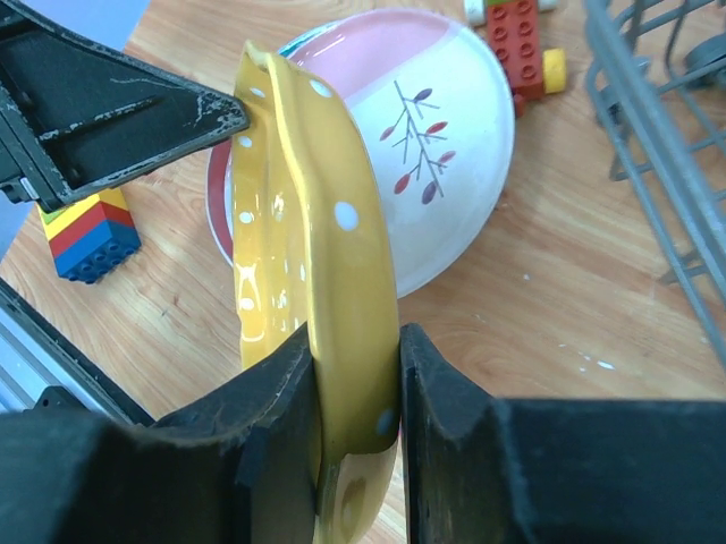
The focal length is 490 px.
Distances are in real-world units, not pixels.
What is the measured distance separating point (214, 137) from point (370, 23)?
0.185 meters

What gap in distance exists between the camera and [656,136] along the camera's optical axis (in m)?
0.157

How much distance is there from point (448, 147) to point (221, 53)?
26.4cm

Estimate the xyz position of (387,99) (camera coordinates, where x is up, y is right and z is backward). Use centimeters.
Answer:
(11.5, 1.7, -32.1)

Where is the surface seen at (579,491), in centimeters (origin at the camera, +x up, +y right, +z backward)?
(-1.4, 1.4, -3.0)

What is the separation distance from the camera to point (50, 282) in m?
0.467

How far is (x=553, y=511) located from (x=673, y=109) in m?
0.343

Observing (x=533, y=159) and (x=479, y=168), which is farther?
(x=533, y=159)

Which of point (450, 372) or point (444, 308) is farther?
point (444, 308)

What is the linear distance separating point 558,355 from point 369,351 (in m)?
0.210

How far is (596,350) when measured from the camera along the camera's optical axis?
286 mm

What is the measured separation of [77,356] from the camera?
1.439ft

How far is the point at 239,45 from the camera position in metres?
0.436

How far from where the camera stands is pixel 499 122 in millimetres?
278

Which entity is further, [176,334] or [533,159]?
[176,334]

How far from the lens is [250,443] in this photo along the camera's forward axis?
2.54 inches

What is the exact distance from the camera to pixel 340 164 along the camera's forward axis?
0.137 m
